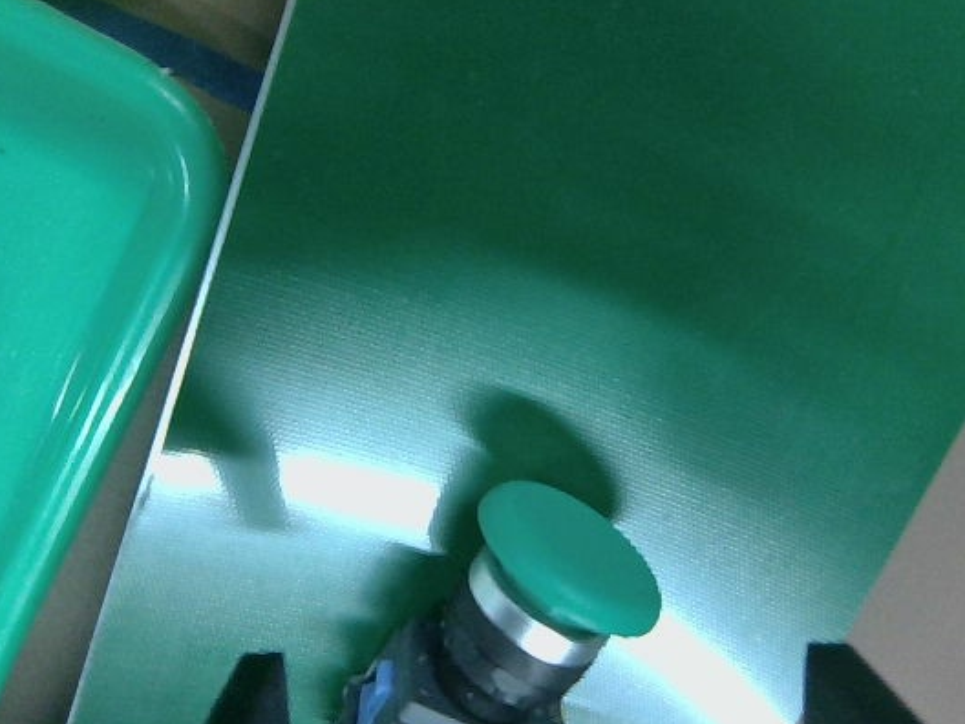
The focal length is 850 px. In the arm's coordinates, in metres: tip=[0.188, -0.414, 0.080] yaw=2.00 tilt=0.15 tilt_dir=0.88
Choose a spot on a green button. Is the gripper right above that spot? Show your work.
Green button: at (572, 569)
Going straight down, the gripper lands at: (539, 666)
Offset right in the image ≈ 0.005 m
Offset up in the image ≈ 0.023 m
Image right, in the arm's axes = (cos(yaw), sin(yaw)) = (cos(2.00), sin(2.00)) = (-0.416, 0.909)
Image up, in the arm's axes = (-sin(yaw), cos(yaw)) = (-0.909, -0.416)
Move = offset right * image right + offset up * image up = 0.005 * (-0.416, 0.909) + 0.023 * (-0.909, -0.416) = (-0.023, -0.005) m
New position = tip + move = (0.188, -0.414) + (-0.023, -0.005) = (0.165, -0.419) m
Distance to move = sqrt((-0.023)^2 + (-0.005)^2) = 0.024 m
Lined up (within 0.02 m)? 0.024 >= 0.02, so no
